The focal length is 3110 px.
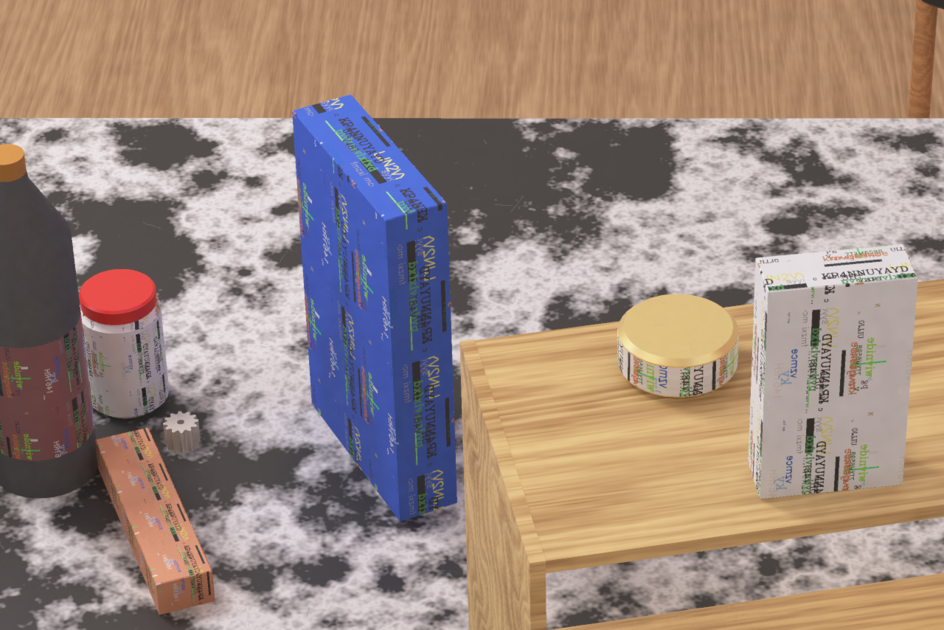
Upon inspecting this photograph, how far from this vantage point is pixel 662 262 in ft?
9.282

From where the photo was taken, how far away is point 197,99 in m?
4.619

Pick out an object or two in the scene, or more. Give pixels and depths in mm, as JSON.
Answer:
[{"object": "gear", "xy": [181, 432], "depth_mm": 2606}, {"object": "jar", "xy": [124, 343], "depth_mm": 2606}]

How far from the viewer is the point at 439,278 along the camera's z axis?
95.22 inches

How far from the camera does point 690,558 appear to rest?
2494mm

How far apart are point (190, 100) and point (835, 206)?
6.213ft

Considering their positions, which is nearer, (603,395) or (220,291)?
(603,395)

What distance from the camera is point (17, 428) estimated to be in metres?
2.533

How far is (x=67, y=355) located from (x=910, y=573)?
2.291ft

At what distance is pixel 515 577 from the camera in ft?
6.923

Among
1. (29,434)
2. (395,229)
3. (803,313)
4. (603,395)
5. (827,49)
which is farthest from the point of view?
(827,49)

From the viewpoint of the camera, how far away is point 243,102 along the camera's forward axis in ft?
15.123

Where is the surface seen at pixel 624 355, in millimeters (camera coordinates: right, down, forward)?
(107, 29, 2178)

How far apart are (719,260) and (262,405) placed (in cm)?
45.4

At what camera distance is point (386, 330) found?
2433mm

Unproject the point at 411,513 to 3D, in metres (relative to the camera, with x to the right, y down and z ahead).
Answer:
(-0.049, 0.162, 2.540)

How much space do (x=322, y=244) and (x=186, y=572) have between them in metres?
0.289

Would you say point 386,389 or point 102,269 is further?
point 102,269
